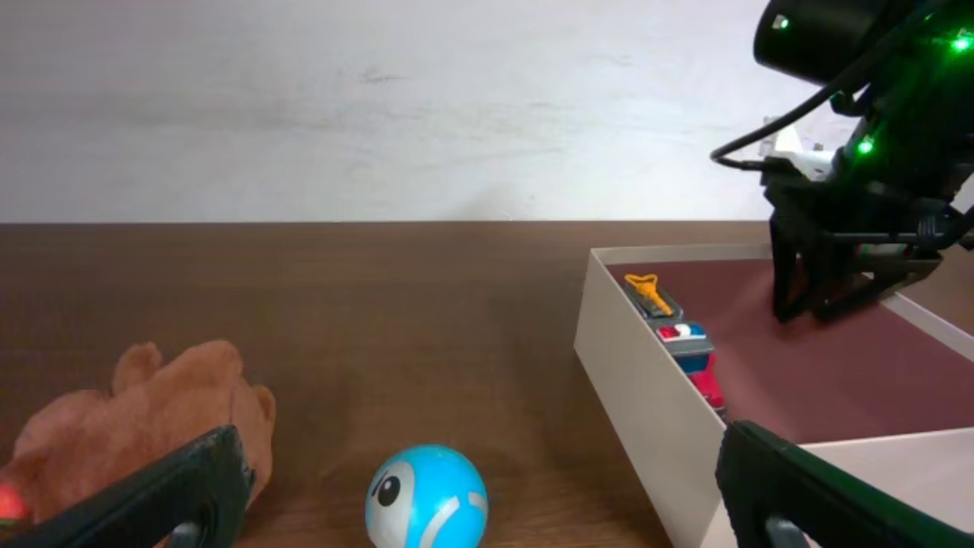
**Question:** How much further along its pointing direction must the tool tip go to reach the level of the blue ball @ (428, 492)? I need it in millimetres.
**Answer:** 84 millimetres or so.

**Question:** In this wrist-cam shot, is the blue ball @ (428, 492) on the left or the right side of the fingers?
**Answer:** Looks like left.

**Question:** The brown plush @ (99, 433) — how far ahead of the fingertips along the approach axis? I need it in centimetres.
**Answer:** Around 9.7 centimetres to go.

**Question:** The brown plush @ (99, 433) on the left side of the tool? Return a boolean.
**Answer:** True

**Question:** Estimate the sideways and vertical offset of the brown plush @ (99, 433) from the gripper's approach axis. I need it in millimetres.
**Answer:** Move the gripper 177 millimetres left and 91 millimetres down.

